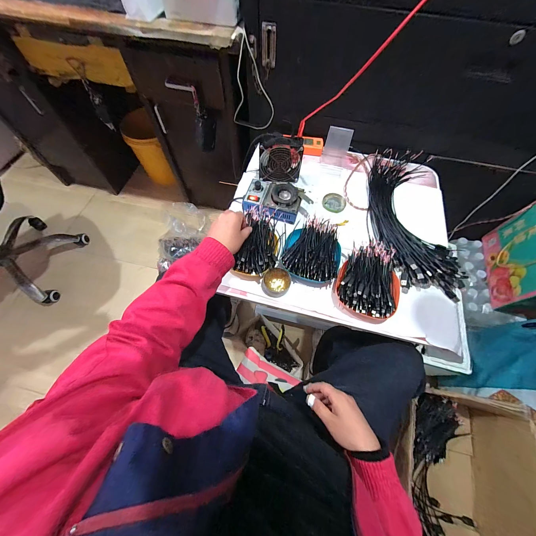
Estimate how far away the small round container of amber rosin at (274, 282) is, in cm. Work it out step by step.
Edge pixels: (261, 282), (291, 282)
Actual size: about 7.0 cm
Size in pixels = 291 - 261 = 30 px
Focal length: about 230 px
Depth = focal length * actual size / size in pixels = 230 * 7.0 / 30 = 53.7 cm
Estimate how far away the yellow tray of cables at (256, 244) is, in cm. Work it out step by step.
Edge pixels: (266, 213), (249, 277)
Actual size: about 15.8 cm
Size in pixels = sqrt((266 - 249)^2 + (277 - 213)^2) = 66 px
Depth = focal length * actual size / size in pixels = 230 * 15.8 / 66 = 55.1 cm
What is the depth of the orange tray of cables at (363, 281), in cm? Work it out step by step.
Edge pixels: (371, 241), (371, 319)
Actual size: about 17.8 cm
Size in pixels = 319 - 241 = 78 px
Depth = focal length * actual size / size in pixels = 230 * 17.8 / 78 = 52.5 cm
